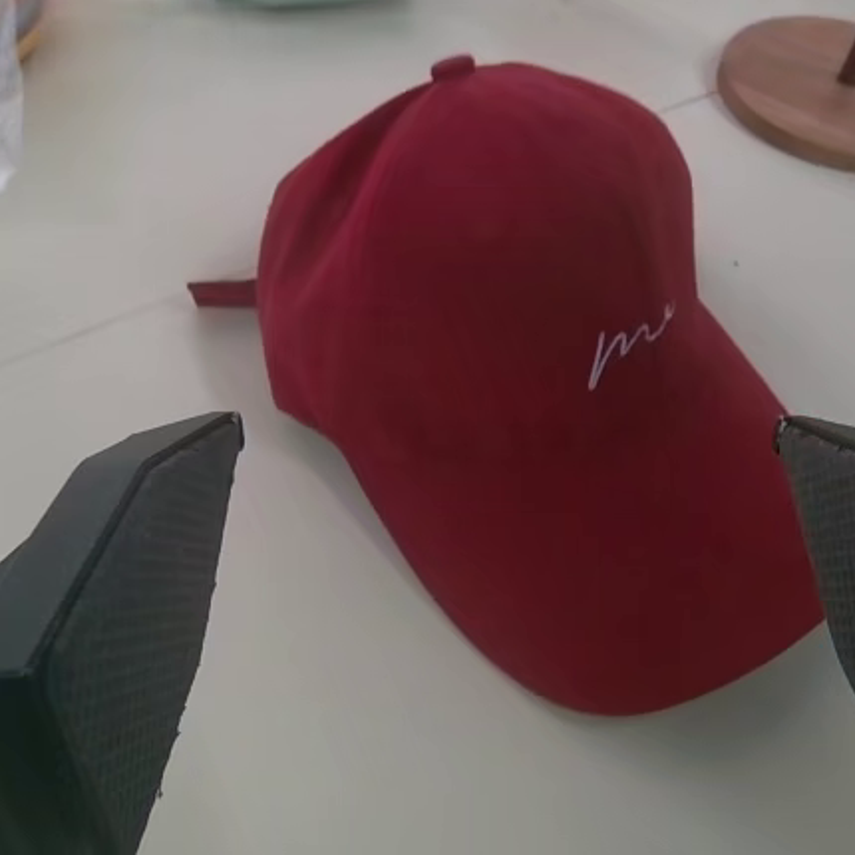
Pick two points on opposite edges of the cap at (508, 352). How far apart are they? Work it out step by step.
Physical span ≈ 19.4 cm
Opposite edges: (405, 92), (650, 711)
Span in pixels = √((650 - 405)² + (711 - 92)²) = 666 px
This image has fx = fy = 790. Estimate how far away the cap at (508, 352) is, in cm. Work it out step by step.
Depth = focal length × physical span / span in pixels = 790 × 19.4 / 666 = 23.0 cm
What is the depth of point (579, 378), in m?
0.224
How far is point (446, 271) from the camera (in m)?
0.213
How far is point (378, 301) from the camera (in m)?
0.220
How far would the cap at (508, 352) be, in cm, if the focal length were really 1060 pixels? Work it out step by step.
Depth = focal length × physical span / span in pixels = 1060 × 19.4 / 666 = 30.9 cm
